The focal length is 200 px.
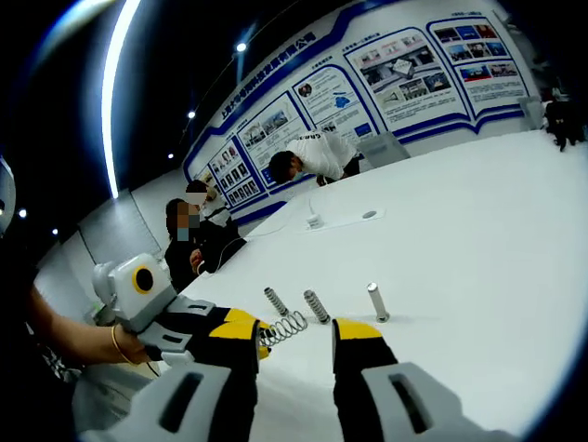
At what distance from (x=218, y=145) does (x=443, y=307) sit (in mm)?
3737

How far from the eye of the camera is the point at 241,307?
0.388 m

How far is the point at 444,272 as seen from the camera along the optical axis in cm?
20.1

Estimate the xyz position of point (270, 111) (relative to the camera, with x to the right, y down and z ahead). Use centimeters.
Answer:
(-31.8, -149.1, 234.5)

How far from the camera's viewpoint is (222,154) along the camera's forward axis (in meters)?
3.292

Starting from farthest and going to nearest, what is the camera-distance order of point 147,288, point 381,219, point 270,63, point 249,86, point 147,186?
point 147,186 → point 249,86 → point 270,63 → point 381,219 → point 147,288

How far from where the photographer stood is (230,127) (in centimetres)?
285.3

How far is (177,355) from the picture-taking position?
0.359ft

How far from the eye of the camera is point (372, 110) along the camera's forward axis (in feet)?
5.603

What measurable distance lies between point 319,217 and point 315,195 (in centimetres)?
50.1

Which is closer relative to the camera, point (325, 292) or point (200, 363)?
point (200, 363)

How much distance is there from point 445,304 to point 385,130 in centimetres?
207.9

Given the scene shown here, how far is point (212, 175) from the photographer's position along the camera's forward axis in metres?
3.774

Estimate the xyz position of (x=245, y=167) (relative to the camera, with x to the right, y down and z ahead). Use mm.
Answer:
(-816, -914, 3150)

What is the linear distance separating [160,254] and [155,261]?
4.749m

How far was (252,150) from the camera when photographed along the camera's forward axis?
288.6cm

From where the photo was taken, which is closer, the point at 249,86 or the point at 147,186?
the point at 249,86

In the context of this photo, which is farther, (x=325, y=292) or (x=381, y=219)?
(x=381, y=219)

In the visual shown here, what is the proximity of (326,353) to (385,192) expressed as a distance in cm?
53.9

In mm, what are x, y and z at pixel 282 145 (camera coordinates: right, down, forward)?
(-156, -1042, 2561)

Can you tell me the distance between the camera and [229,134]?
2946 mm

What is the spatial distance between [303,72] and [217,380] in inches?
100.61

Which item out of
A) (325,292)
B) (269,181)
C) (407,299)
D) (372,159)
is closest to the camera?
(407,299)
